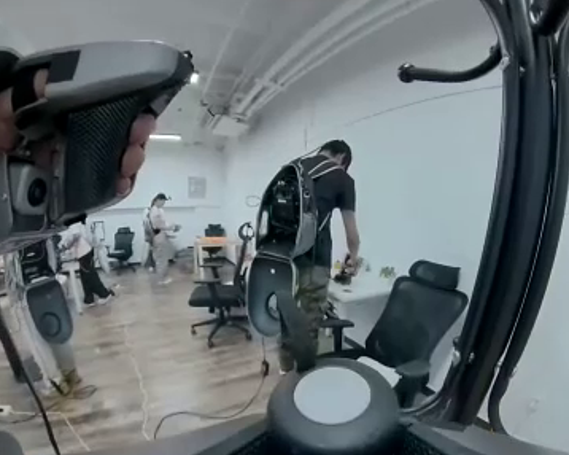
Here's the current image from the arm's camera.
The range from the camera to the umbrella at x=334, y=428 is 6 cm.
The coat stand at x=528, y=204 lies at roughly 12 cm from the camera.
Comparing the point at x=299, y=217 and the point at x=332, y=107, the smaller distance from the camera belongs to the point at x=299, y=217.
The depth of the point at x=285, y=233 is 132 cm.
Relative to the camera, the point at x=337, y=229 sits at a depth of 239 cm.
The z-distance from the camera to the point at x=278, y=104 is 395 cm.
